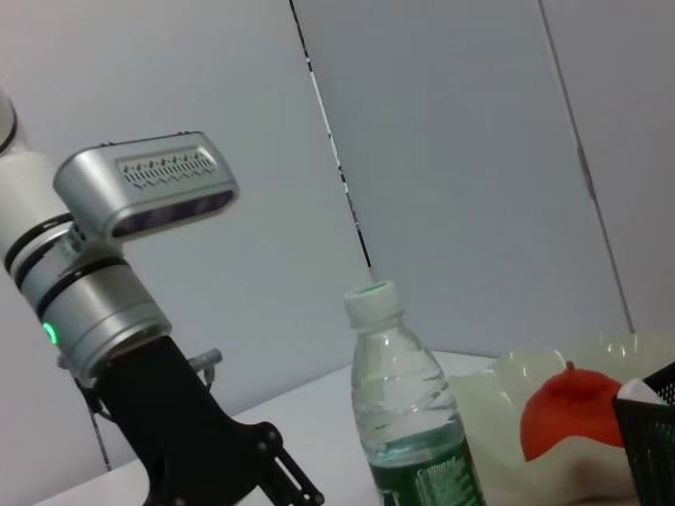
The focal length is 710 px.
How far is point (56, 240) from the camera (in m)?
0.40
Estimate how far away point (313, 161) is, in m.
0.97
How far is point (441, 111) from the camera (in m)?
0.77
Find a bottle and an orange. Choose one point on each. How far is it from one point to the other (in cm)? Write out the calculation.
Bottle: pixel (404, 415), depth ≈ 39.8 cm
Orange: pixel (568, 415), depth ≈ 46.8 cm
Gap in the image plane ≈ 11.7 cm
Depth gap = 46.8 - 39.8 = 7.0 cm
Total distance = √(gap in the image plane² + depth gap²) = √(11.7² + 7.0²) = 13.6 cm
